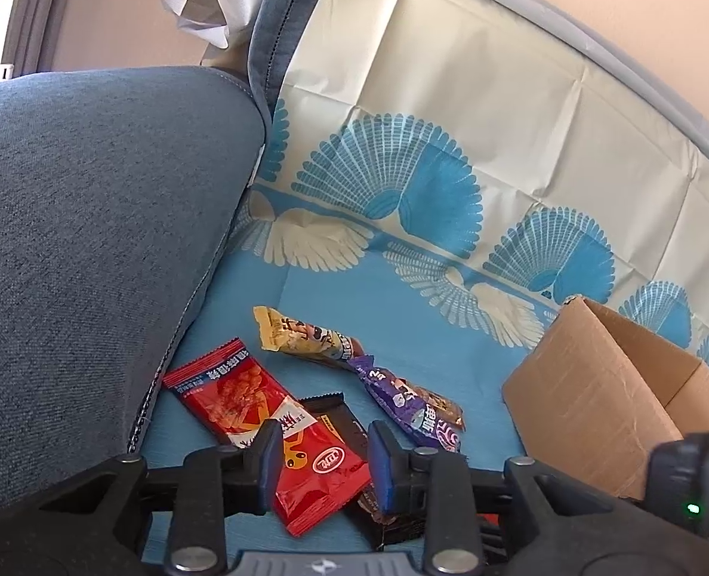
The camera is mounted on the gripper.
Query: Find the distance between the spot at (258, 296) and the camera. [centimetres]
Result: 41.3 centimetres.
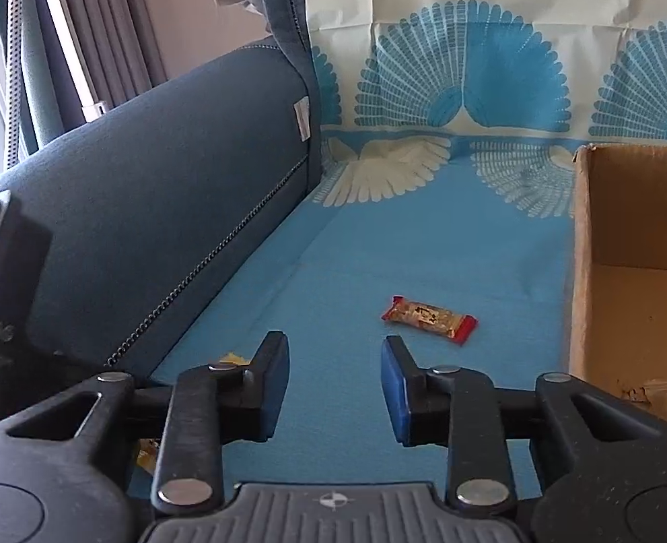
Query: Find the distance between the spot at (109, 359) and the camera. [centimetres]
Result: 35.9 centimetres.
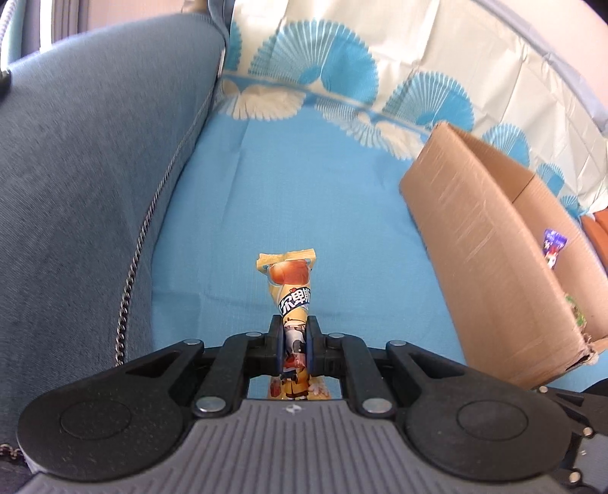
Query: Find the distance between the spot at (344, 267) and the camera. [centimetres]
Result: 28.0 centimetres.
